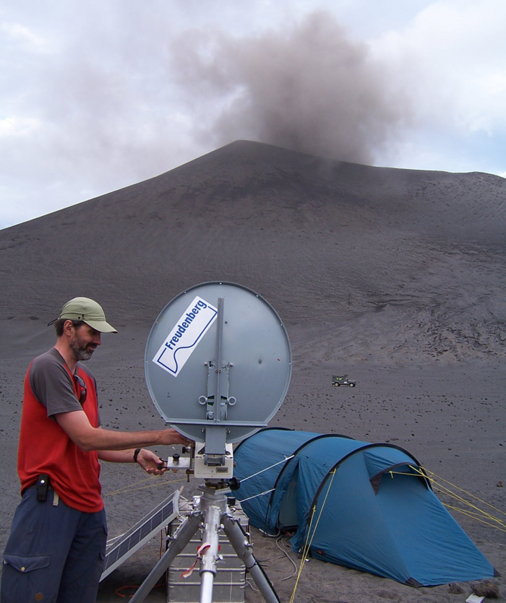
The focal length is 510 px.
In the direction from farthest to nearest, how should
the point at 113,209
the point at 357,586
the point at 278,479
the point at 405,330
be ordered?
the point at 113,209 → the point at 405,330 → the point at 278,479 → the point at 357,586

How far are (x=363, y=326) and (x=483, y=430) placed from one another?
60.6ft

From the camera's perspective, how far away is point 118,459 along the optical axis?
2611 millimetres

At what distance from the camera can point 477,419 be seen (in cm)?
1548

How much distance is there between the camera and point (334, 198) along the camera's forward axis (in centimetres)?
5866

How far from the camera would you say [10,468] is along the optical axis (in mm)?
8641

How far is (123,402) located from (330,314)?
70.2 feet

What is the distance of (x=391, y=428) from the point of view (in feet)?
45.4

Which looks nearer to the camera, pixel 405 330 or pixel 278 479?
pixel 278 479

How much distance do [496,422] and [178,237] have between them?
123ft

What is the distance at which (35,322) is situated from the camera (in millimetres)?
32281

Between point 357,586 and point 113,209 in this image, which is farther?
point 113,209

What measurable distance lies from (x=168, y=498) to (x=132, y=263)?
1567 inches

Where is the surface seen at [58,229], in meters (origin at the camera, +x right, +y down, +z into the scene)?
(-18.86, -7.00, 49.69)

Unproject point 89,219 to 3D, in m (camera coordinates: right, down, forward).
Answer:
(-16.56, -8.30, 52.12)

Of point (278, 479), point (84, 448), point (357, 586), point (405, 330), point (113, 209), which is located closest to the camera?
point (84, 448)

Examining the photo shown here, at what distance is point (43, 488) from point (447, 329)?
3265 cm

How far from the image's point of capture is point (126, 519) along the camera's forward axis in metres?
6.48

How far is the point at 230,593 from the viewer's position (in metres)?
4.11

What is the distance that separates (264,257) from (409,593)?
130 feet

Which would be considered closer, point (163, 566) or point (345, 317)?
point (163, 566)

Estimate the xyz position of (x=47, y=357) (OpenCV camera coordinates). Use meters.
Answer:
(-0.87, 0.23, 2.16)

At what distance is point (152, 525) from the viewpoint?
4.09m
